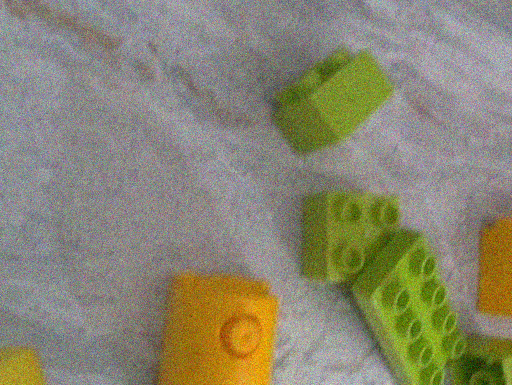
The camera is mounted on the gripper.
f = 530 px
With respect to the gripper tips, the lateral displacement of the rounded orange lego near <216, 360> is 2cm left.
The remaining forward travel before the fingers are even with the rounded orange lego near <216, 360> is 5cm.
